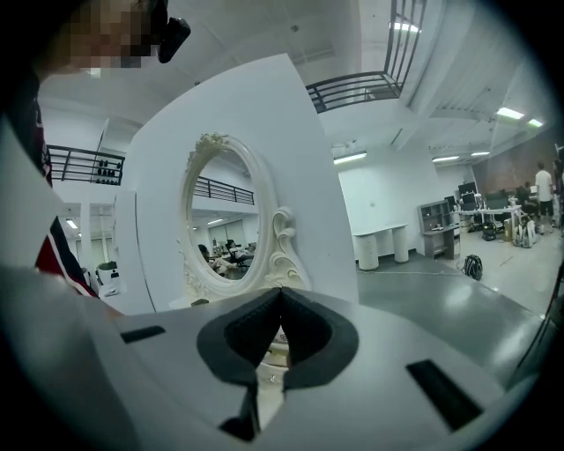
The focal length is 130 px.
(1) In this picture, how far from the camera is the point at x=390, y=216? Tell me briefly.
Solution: 8.0 feet.
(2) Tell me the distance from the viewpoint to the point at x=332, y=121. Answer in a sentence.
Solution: It's about 5.7 feet away.
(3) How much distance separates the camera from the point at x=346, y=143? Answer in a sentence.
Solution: It's about 7.7 feet away.
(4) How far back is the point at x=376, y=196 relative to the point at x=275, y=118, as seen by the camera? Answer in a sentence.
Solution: My estimate is 7.1 feet.
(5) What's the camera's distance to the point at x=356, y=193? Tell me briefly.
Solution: Looks like 9.0 feet.
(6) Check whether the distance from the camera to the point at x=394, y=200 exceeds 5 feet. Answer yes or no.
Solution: Yes
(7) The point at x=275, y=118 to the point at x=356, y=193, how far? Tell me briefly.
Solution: Approximately 9.5 feet.
